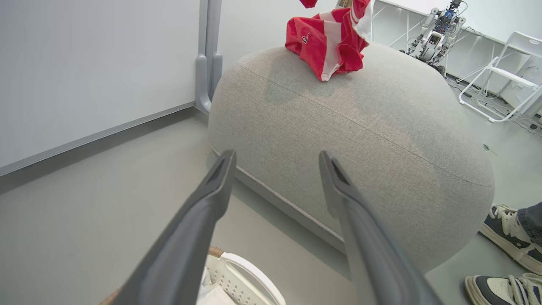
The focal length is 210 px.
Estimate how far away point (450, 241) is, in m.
0.315
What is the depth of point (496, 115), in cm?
254.2
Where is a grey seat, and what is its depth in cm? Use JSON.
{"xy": [359, 140], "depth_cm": 33.1}
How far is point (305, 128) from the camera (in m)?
0.358
